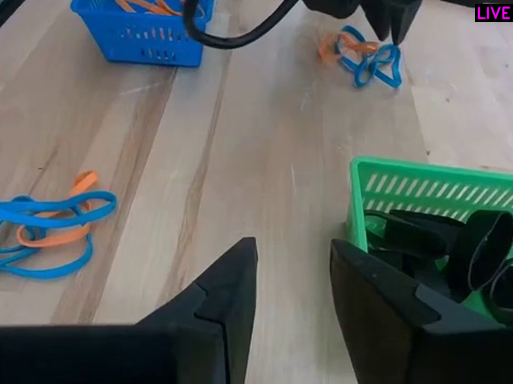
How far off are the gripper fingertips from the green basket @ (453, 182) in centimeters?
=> approx 16.5 centimetres
